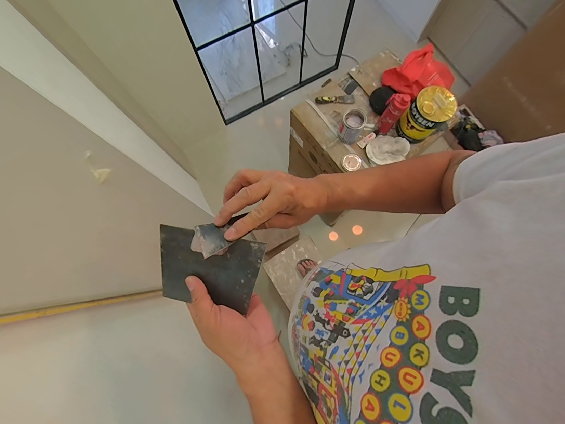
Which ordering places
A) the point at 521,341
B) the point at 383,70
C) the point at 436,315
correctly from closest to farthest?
the point at 521,341 < the point at 436,315 < the point at 383,70

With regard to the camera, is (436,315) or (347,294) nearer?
(436,315)

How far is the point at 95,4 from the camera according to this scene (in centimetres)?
145.9

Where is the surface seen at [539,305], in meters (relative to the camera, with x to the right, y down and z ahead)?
(0.161, 0.058, 0.153)

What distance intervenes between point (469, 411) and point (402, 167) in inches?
12.09

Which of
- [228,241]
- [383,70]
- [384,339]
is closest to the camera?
[384,339]

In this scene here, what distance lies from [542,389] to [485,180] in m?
0.20

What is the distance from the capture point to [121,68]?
1.66 metres

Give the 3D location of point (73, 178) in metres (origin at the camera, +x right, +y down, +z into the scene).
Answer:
(-0.445, -0.072, 0.520)

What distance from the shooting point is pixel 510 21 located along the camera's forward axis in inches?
67.38

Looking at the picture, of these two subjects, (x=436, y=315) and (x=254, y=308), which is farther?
(x=254, y=308)

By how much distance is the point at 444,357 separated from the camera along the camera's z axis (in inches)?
7.15

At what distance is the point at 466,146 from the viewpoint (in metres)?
1.78

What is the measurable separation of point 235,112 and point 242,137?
23.7 centimetres

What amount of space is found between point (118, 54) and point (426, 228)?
2.13 meters

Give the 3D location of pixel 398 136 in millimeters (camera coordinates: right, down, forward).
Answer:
(525, -342, 1107)

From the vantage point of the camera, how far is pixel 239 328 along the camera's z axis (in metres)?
0.28

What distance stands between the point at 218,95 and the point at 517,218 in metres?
2.21

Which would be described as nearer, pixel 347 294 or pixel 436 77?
pixel 347 294

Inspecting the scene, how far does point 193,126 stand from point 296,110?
109.4 centimetres

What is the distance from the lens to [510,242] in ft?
0.60

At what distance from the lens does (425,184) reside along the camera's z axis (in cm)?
36.3

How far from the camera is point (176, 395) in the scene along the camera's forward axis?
19.75 inches
